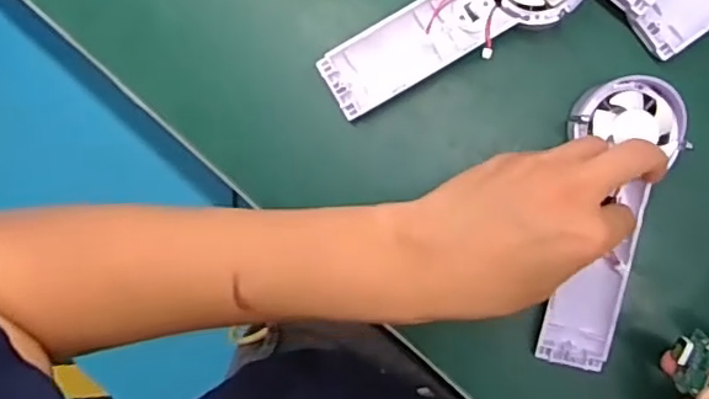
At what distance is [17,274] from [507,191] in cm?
22.3

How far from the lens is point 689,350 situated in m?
0.346

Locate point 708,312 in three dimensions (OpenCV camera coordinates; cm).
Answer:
(23.1, 7.4, 42.4)

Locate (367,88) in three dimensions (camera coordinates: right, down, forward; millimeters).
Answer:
(11, -69, 424)

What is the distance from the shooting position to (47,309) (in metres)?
0.351

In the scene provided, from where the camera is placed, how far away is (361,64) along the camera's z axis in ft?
1.385

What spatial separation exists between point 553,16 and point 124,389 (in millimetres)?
1047

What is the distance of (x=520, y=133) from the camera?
0.428 metres

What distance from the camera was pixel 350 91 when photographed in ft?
1.402

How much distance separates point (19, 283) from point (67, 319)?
0.026 metres

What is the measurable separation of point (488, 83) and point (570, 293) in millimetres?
141

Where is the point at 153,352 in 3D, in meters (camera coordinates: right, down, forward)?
(-0.326, 0.255, 1.328)

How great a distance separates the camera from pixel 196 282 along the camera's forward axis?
351mm

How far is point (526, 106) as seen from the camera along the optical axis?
428mm

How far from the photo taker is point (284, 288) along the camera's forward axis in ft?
1.117

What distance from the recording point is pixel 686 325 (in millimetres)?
426

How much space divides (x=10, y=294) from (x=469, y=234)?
0.668 ft

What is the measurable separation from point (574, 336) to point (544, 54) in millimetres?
177
